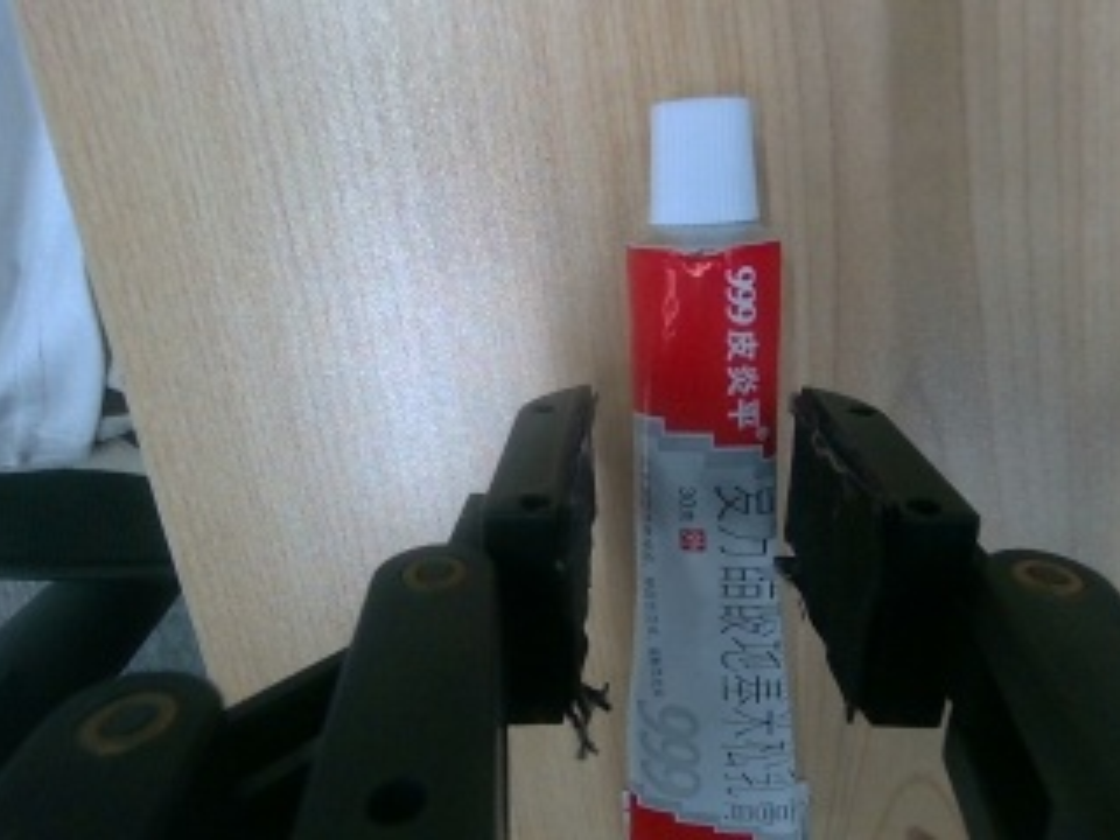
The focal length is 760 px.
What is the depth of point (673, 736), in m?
0.101
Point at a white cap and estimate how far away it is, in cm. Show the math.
Pixel: (705, 183)
Endpoints: (705, 99), (705, 222)
Apparent size = 222 - 99 = 123 px
Actual size: about 1.3 cm
Distance from the camera = focal length * actual size / apparent size = 760 * 1.3 / 123 = 8.0 cm
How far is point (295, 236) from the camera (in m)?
0.117
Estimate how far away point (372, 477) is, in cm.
12.8
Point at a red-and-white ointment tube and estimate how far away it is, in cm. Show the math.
Pixel: (715, 778)
Endpoints: (635, 468), (775, 468)
Apparent size = 775 - 635 = 140 px
Actual size: about 1.7 cm
Distance from the camera = focal length * actual size / apparent size = 760 * 1.7 / 140 = 9.2 cm
